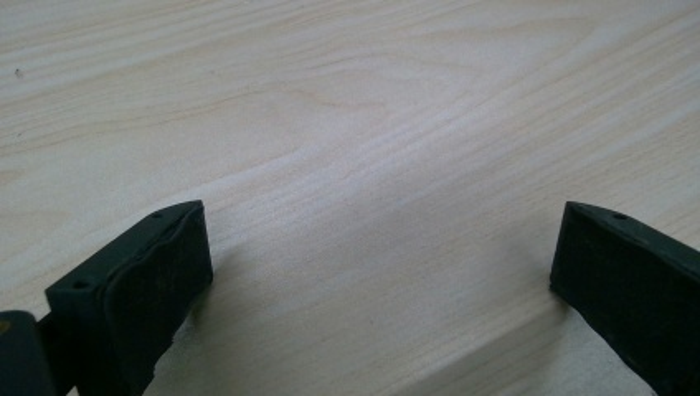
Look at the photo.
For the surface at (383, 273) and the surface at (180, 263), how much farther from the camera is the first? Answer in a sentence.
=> With the surface at (180, 263) set to zero depth, the surface at (383, 273) sits at 2.5 centimetres.
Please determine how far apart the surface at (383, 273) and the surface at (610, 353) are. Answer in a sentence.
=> Measured in 3D, the distance from the surface at (383, 273) to the surface at (610, 353) is 6.2 centimetres.
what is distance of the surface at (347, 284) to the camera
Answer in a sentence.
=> From the viewpoint of this photo, the surface at (347, 284) is 9.9 centimetres away.
